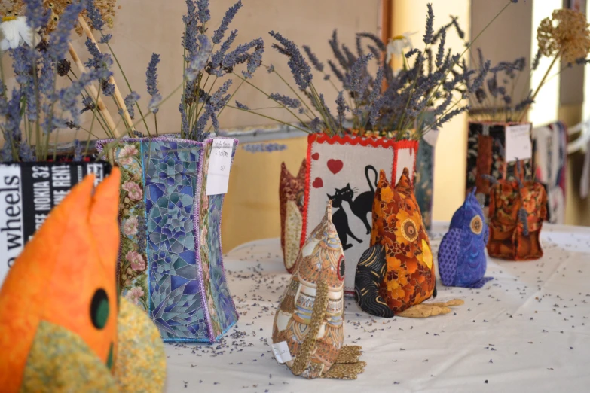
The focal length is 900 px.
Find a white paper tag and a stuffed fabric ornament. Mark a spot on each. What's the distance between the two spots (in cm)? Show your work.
White paper tag: at (219, 166), depth ≈ 86.9 cm
Stuffed fabric ornament: at (317, 309), depth ≈ 75.9 cm
Difference across the image ≈ 15.5 cm
Depth difference = 86.9 - 75.9 = 11.0 cm
Total distance = √(difference across the image² + depth difference²) = √(15.5² + 11.0²) = 19.0 cm
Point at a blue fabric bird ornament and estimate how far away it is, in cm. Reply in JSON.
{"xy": [465, 247], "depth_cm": 106.6}
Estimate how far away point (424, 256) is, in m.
0.967
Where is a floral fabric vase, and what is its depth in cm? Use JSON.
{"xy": [172, 238], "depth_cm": 84.0}
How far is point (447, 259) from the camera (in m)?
1.065
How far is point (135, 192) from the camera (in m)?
0.831
